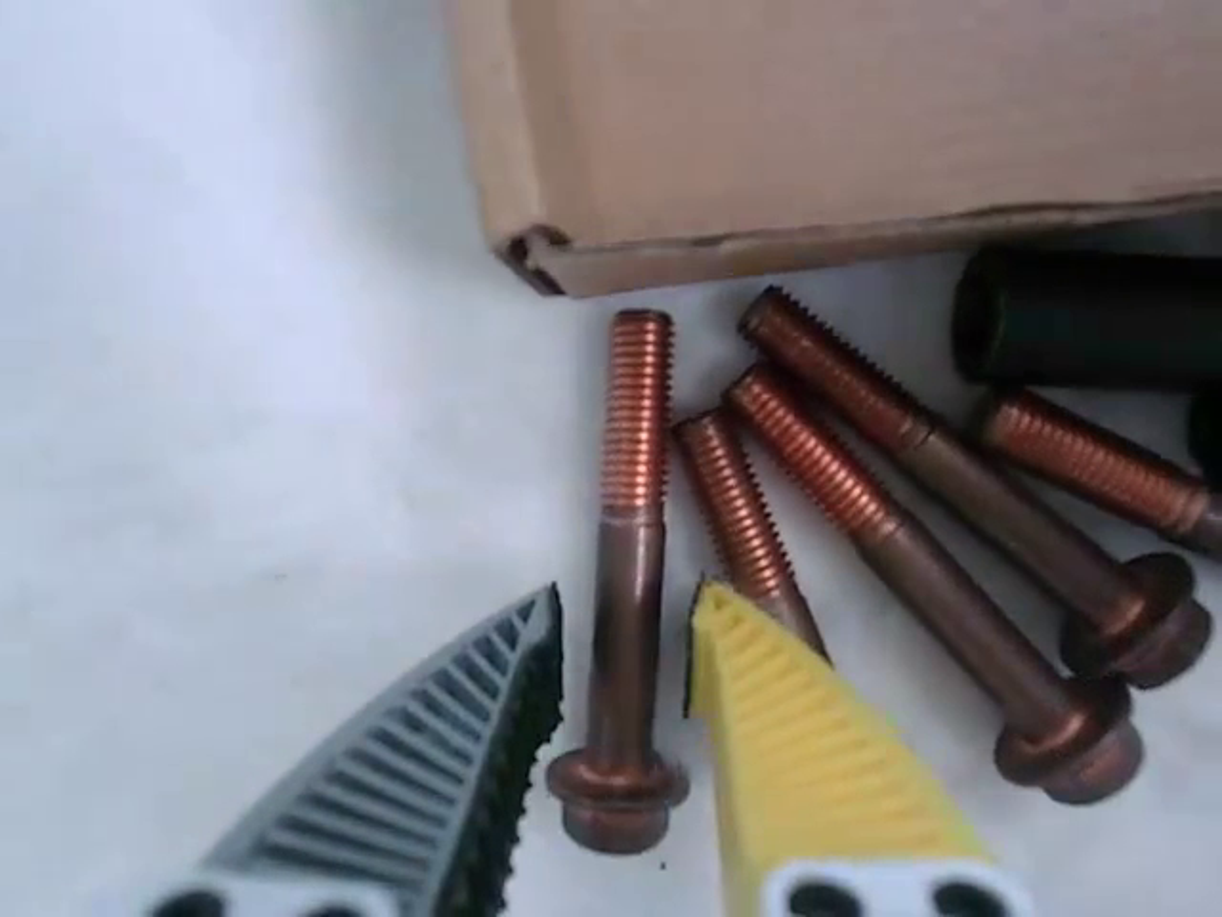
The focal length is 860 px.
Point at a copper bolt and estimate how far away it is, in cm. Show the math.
Location: (631, 514)
Edges: (605, 418), (620, 855)
Size in pixels = √((620 - 605)² + (855 - 418)²) = 437 px
Real size ≈ 6.3 cm
Depth = focal length · real size / size in pixels = 860 · 6.3 / 437 = 12.4 cm
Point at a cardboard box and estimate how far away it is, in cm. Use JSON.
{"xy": [860, 115], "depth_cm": 12.9}
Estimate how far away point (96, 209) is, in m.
0.137
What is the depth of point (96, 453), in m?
0.139
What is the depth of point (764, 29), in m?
0.129
